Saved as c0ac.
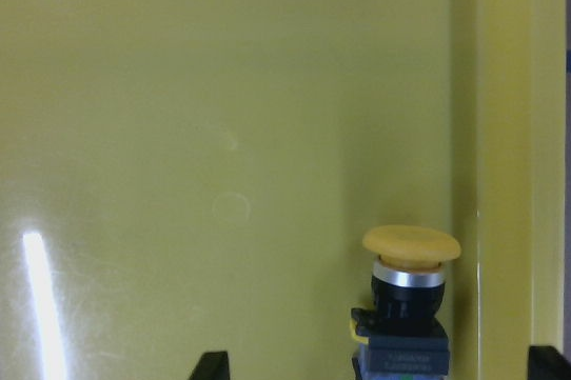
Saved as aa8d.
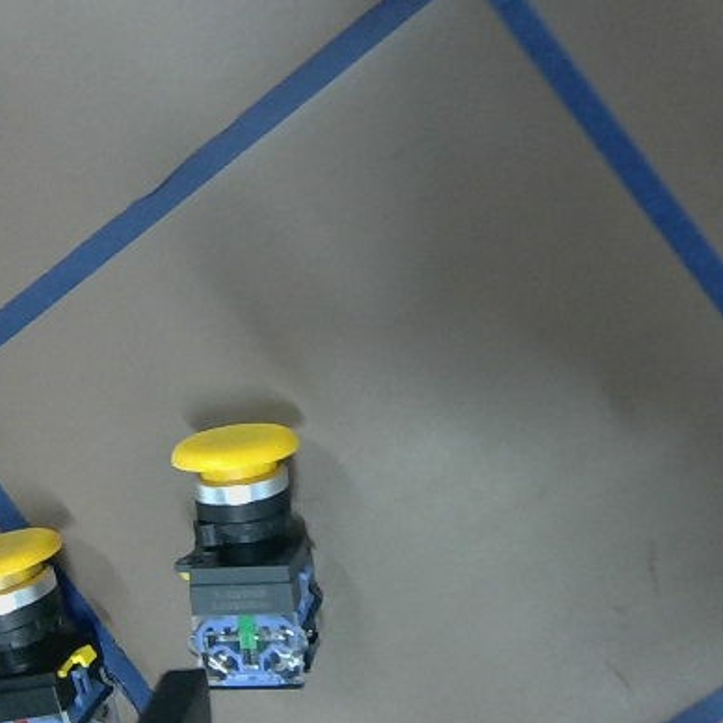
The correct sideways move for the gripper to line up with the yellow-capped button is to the left.
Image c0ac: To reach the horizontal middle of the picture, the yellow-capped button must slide left.
